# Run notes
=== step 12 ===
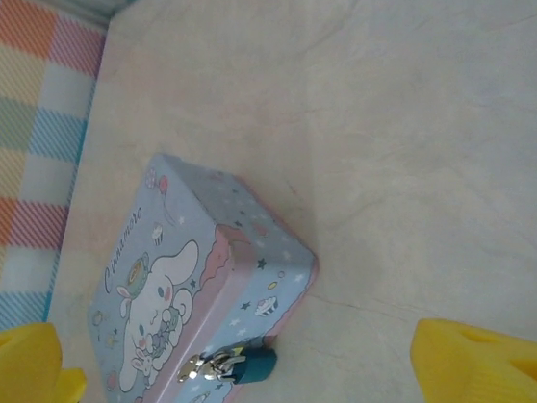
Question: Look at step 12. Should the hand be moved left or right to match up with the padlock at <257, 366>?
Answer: Right.

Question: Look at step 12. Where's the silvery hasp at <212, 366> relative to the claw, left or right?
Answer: Left.

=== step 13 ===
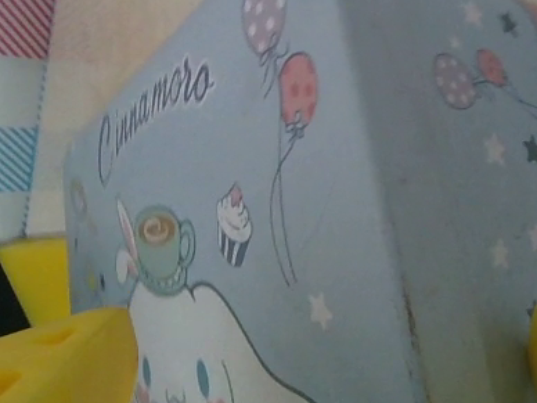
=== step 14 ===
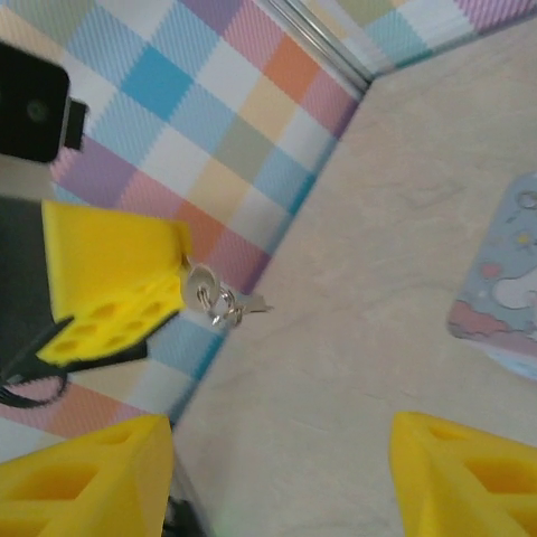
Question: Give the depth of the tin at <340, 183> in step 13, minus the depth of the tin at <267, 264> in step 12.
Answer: -128 millimeters.

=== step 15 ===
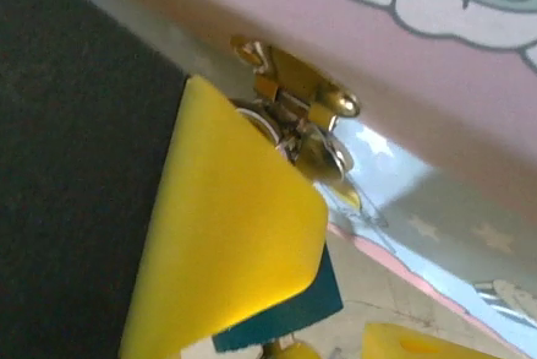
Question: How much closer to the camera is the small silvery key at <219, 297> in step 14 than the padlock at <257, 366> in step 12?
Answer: 122 millimeters.

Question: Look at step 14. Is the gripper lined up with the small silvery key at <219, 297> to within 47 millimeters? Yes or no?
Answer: Yes.

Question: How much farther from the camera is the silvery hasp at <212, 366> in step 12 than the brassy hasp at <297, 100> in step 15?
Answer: 151 millimeters.

